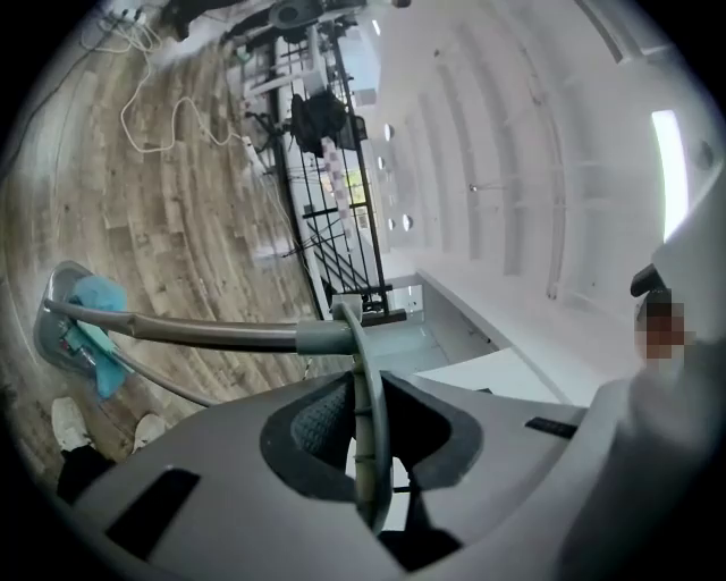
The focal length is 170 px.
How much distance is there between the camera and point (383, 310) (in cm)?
260.5

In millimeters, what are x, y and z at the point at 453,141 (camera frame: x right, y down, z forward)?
(1997, -3415, 2957)

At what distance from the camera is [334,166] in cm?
131.4

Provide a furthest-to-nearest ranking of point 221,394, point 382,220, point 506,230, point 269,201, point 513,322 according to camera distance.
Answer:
point 382,220 → point 506,230 → point 513,322 → point 269,201 → point 221,394

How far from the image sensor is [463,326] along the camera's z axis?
384.9 cm

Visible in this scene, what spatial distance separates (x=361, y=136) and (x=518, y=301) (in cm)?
308.6

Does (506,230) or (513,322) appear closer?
(513,322)

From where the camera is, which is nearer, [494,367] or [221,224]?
[221,224]

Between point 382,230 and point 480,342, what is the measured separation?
463.0 centimetres

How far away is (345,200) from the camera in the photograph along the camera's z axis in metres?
1.433

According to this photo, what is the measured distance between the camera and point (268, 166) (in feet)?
4.636

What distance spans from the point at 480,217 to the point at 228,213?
411.6 cm

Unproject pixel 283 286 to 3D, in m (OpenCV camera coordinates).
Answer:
(-0.806, -0.028, 1.564)

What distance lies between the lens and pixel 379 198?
18.824 ft

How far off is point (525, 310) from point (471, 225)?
2263 mm

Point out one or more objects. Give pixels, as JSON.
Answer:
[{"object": "thin grey dustpan handle", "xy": [217, 335]}]

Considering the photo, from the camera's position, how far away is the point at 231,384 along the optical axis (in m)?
0.745

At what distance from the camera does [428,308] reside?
5.319m
